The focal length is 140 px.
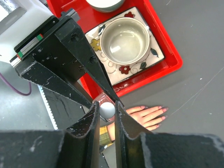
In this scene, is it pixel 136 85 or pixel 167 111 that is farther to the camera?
pixel 167 111

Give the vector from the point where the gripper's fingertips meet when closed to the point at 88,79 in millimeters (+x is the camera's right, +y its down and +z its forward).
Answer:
(-72, -38, 294)

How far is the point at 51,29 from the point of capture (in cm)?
12.4

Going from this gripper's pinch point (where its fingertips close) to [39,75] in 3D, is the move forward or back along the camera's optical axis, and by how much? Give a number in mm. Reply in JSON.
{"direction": "back", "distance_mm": 19}

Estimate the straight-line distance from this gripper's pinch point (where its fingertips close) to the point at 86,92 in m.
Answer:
0.051

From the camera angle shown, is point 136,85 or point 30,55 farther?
point 136,85

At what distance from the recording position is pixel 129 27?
0.434 meters

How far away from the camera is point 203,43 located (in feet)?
1.481

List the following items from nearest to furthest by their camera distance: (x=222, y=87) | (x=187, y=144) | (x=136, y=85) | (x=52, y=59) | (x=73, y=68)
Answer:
(x=187, y=144) < (x=52, y=59) < (x=73, y=68) < (x=136, y=85) < (x=222, y=87)

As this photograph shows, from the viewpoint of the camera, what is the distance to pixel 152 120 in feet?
1.444

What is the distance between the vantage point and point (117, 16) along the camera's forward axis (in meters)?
0.465

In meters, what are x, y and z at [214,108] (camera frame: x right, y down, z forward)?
(0.325, 0.072, 0.430)

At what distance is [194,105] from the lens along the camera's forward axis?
43.9 cm

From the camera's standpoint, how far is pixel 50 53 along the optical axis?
0.138 meters

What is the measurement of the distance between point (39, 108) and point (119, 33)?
0.403m

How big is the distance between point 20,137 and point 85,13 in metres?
0.569

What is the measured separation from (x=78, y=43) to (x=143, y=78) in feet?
1.008

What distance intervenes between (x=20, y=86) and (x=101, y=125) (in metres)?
0.360

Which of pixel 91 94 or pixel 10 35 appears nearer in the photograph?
pixel 10 35

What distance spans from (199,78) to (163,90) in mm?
123

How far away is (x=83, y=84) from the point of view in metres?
0.418

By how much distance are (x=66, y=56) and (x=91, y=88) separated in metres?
0.280

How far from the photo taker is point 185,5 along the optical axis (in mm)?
471

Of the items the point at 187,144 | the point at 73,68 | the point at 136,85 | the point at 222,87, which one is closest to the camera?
the point at 187,144

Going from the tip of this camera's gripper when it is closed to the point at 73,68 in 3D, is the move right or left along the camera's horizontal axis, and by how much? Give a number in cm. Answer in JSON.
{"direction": "left", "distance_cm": 4.8}

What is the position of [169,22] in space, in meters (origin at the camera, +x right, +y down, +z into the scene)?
(0.200, -0.221, 0.474)

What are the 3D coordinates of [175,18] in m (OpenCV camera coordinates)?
(0.221, -0.232, 0.472)
